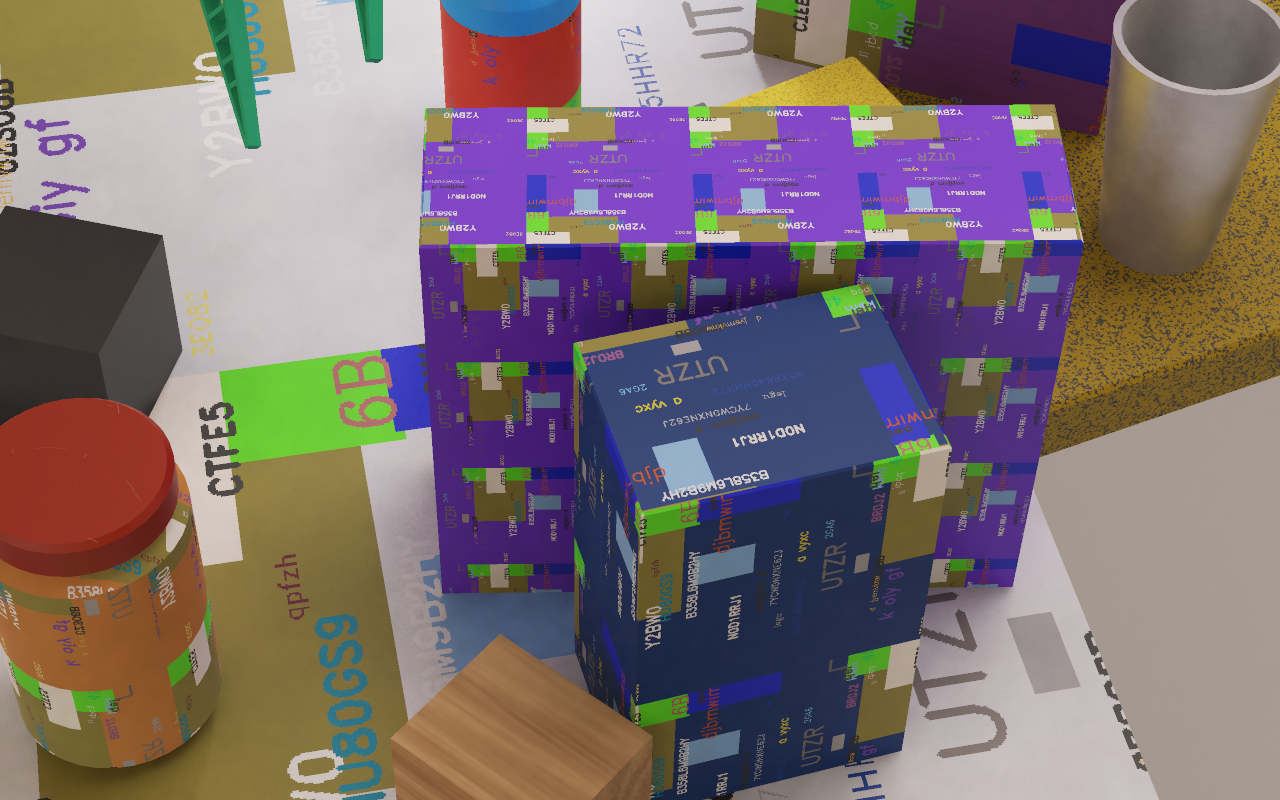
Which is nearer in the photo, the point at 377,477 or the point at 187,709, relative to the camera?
the point at 187,709

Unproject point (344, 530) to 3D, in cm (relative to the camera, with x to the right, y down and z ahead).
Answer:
(-10.5, 4.6, 88.6)

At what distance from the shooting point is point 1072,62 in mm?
1009

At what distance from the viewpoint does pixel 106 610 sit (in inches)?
29.57

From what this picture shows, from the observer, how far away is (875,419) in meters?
0.72

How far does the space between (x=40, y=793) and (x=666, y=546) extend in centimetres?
24.2

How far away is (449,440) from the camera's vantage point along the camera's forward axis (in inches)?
31.77

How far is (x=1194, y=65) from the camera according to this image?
0.96 m

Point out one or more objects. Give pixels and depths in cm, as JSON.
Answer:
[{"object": "cube", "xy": [82, 313], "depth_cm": 87.1}, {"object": "jar", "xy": [102, 585], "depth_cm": 74.5}]

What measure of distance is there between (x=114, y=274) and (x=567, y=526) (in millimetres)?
188

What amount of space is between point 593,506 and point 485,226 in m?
0.09

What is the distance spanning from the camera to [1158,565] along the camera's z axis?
2.08m

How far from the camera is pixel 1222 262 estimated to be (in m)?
0.98

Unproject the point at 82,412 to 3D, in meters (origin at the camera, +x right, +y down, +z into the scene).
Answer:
(-0.171, 0.004, 0.766)

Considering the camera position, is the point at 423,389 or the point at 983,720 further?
the point at 423,389

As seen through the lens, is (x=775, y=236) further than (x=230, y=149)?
No

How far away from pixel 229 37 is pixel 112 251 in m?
0.09

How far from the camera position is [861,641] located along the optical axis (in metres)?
0.77
